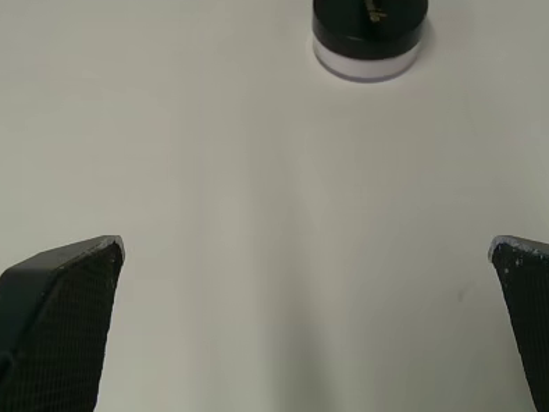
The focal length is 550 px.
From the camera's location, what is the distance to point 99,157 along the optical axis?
10.04 inches

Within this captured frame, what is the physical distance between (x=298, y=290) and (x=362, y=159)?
0.07m

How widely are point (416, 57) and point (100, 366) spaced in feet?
0.75

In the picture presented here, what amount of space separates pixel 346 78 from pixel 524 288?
0.613 ft

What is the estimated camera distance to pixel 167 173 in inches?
9.70

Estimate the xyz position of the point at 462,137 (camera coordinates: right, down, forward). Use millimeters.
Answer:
(82, -30, 243)

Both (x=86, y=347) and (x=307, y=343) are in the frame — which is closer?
(x=86, y=347)

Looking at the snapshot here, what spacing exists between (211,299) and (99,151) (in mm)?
96

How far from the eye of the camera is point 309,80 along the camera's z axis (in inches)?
10.52

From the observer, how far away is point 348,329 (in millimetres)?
202

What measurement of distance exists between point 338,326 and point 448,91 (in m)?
0.13

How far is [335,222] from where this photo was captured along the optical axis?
226mm

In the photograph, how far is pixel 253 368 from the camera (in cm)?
19.8

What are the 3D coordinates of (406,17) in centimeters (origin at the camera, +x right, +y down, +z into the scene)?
(6.0, -8.5, 25.1)

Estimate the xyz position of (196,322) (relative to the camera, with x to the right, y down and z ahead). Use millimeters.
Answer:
(-30, 44, 208)

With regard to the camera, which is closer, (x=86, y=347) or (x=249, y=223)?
(x=86, y=347)

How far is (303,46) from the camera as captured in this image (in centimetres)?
27.9

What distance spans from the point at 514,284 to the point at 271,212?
0.14m

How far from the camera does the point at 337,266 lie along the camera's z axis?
21.6 centimetres

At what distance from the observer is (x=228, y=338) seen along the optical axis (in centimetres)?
20.4
